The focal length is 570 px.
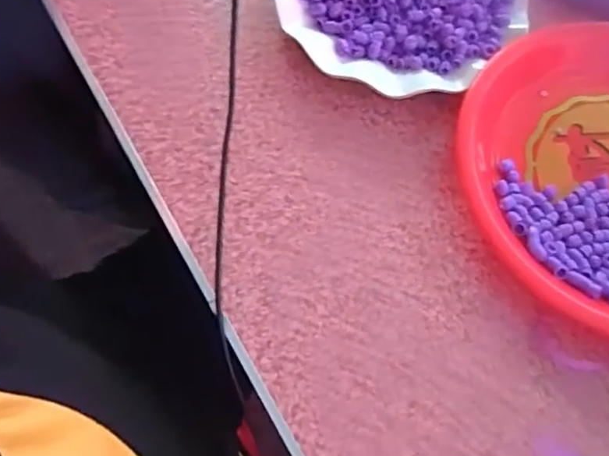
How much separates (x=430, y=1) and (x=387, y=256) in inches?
7.59

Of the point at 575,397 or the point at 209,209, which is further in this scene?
the point at 209,209

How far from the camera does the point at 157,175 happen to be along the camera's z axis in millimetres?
371

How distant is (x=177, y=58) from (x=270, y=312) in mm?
197

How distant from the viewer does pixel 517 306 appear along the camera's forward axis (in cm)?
32.7

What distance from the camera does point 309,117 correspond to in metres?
0.390

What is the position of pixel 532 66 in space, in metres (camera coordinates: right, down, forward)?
(0.162, -0.115, 0.382)

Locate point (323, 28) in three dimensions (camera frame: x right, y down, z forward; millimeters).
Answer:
(15, -142, 402)

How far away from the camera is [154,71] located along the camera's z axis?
40.5 centimetres

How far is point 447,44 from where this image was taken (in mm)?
387

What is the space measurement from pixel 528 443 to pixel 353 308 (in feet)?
0.397

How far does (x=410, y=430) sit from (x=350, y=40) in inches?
10.24

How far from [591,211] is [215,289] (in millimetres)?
238

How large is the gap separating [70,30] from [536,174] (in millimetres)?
339

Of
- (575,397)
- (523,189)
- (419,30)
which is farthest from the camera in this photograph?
(419,30)

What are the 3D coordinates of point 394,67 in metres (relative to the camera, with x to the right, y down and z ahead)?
(0.064, -0.114, 0.394)

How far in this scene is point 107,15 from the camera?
42.8 cm

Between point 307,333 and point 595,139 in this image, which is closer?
point 307,333

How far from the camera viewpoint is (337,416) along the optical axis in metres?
0.305

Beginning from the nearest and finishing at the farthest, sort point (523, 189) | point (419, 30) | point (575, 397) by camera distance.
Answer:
point (575, 397)
point (523, 189)
point (419, 30)

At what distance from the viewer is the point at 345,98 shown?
0.393m

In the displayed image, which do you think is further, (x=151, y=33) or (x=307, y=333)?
(x=151, y=33)

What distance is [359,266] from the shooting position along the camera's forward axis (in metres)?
0.341
